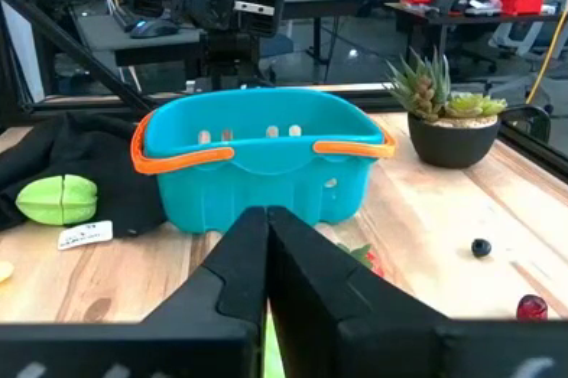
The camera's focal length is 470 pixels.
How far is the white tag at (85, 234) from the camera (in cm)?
43.5
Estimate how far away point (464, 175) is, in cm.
54.1
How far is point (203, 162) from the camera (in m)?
0.388
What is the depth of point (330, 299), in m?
0.064
